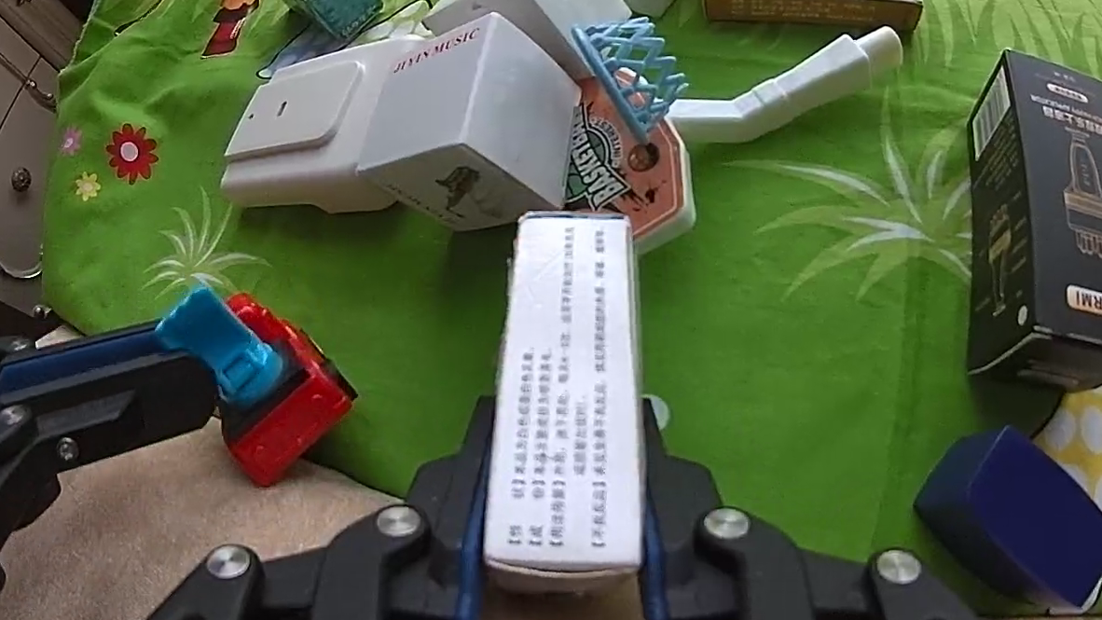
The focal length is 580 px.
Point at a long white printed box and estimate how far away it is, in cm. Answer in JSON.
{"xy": [565, 505], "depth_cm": 8.1}
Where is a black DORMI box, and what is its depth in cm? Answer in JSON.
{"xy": [1057, 257], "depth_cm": 9.2}
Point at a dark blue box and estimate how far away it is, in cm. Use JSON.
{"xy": [995, 501], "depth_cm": 8.7}
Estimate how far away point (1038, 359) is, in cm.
9.6
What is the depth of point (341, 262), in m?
0.177
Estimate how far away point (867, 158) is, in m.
0.152
